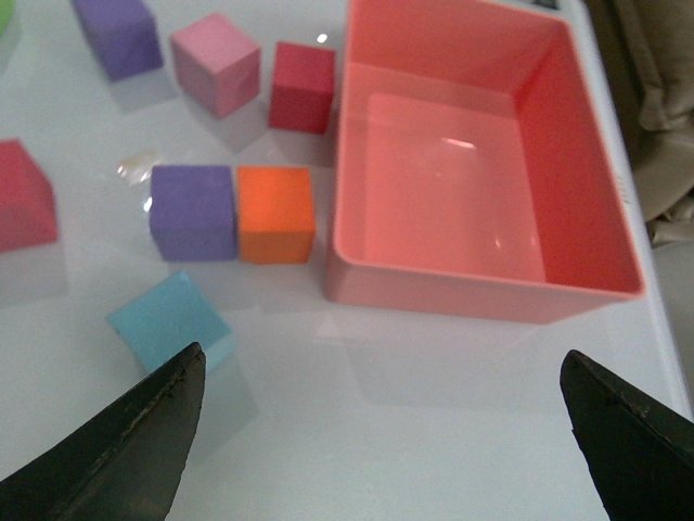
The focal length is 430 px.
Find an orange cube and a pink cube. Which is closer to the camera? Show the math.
Orange cube: at (277, 213), depth ≈ 32.6 cm
Pink cube: at (215, 64), depth ≈ 38.2 cm
Comparison: 32.6 < 38.2
Closer: orange cube
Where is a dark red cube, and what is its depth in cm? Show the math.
Location: (301, 88)
Edges: (297, 131), (308, 46)
Span in pixels = √((308 − 297)² + (131 − 46)²) = 86 px
Real span ≈ 7.9 cm
Distance = focal length × real span ÷ span in pixels = 430 × 7.9 ÷ 86 = 39.5 cm
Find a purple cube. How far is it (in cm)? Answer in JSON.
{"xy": [193, 212], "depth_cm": 30.7}
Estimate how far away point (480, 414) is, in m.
0.359
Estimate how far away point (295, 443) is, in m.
0.323
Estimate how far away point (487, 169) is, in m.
0.482
